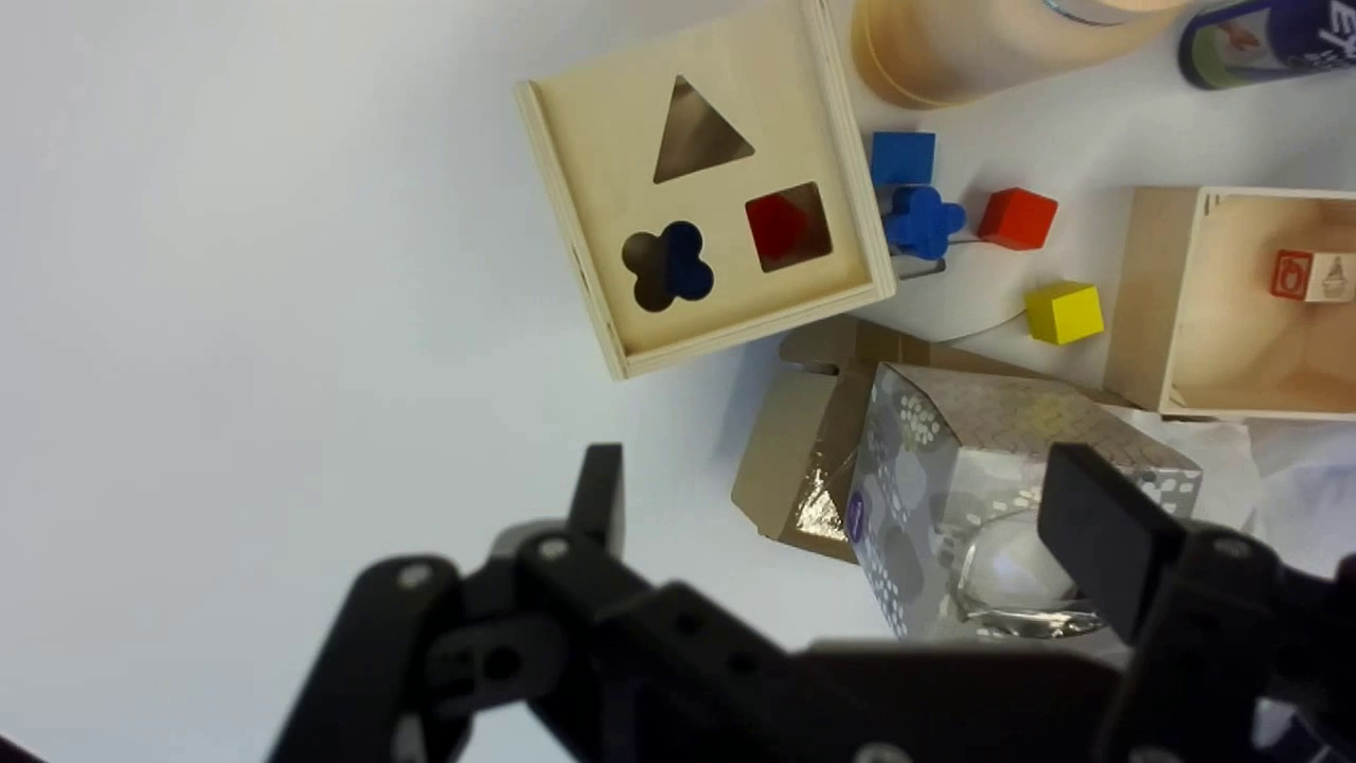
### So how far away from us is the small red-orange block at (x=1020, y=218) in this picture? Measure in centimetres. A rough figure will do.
46 cm.

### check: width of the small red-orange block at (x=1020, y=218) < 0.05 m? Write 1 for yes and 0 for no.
1

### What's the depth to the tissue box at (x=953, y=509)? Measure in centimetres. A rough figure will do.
32 cm.

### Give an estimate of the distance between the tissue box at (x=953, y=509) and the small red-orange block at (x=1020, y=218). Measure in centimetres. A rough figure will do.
22 cm.

